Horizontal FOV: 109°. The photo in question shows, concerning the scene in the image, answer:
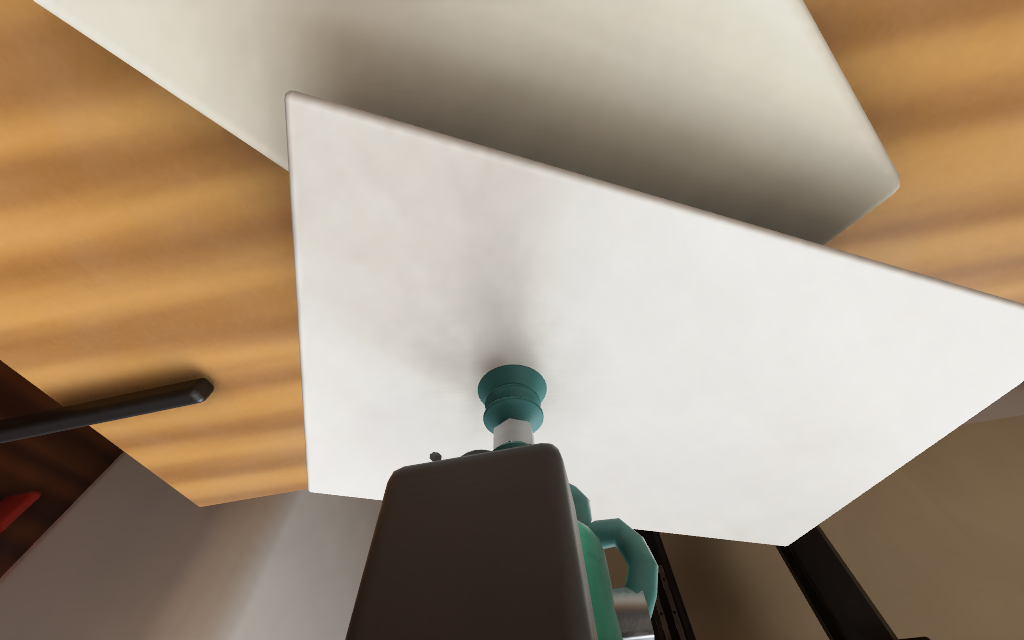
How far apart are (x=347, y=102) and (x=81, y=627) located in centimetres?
48.4

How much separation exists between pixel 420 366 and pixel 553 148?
3.39 inches

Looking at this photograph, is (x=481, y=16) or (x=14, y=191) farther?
(x=14, y=191)

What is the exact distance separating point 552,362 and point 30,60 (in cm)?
21.8

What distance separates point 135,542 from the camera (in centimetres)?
36.2

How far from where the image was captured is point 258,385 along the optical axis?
22.7 cm

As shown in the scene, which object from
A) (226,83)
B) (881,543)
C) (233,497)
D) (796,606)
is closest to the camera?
(226,83)

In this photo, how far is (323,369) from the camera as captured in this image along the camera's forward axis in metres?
0.124

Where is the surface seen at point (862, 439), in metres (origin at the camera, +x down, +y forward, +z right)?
(0.051, 0.156, 0.148)

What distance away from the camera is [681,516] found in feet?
0.614

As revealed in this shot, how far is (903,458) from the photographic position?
16.4 centimetres

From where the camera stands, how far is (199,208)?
0.165 m

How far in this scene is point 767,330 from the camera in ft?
0.396

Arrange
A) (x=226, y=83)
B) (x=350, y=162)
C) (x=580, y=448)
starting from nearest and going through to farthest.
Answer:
1. (x=350, y=162)
2. (x=226, y=83)
3. (x=580, y=448)

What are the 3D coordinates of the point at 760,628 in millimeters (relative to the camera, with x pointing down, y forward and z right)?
(801, 955, 645)

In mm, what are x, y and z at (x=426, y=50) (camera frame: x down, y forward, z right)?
(-79, 107, -25)

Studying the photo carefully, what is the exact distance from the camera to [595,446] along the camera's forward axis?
153mm

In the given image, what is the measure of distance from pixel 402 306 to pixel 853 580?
1098 millimetres

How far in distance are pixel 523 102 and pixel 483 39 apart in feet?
0.065

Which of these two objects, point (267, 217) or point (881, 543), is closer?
point (267, 217)

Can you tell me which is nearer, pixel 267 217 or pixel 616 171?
pixel 616 171

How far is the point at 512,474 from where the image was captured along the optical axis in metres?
0.060

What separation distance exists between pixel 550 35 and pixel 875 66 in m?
0.136
